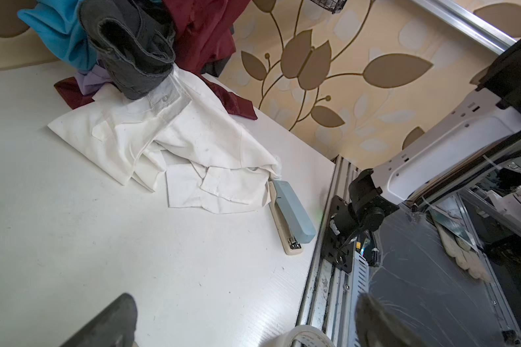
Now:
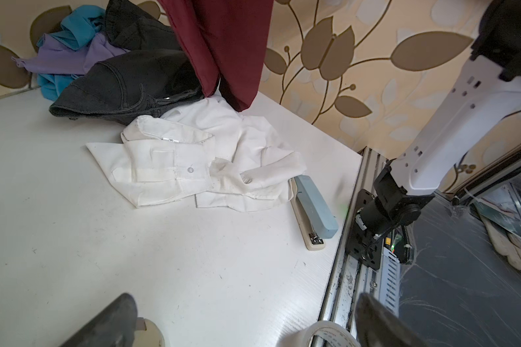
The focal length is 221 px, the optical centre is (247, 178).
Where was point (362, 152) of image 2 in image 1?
[335, 160]
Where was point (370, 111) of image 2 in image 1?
[343, 122]
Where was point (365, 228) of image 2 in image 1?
[338, 233]
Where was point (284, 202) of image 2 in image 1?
[260, 205]
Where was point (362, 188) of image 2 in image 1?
[335, 195]
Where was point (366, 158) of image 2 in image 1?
[338, 166]
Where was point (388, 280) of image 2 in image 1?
[358, 282]
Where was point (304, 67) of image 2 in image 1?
[283, 75]
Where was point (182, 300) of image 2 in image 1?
[159, 310]
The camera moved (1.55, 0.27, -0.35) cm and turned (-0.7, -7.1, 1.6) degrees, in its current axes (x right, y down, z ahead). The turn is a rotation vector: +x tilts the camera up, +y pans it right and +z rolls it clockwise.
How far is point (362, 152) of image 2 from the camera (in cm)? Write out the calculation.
Same point in image 1: (335, 160)
Lens distortion: small
Corrected for the turn = (335, 160) rotated by (0.7, 7.1, -1.6) degrees = (368, 153)
Shift in x = 368 - 362 = 6 px, too small to triangulate
Depth by eye: about 71.6 cm
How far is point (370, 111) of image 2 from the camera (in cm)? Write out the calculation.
Same point in image 1: (343, 122)
Lens distortion: small
Corrected for the turn = (343, 122) rotated by (0.7, 7.1, -1.6) degrees = (376, 112)
Shift in x = 376 - 370 = 6 px, too small to triangulate
Depth by eye: about 65.5 cm
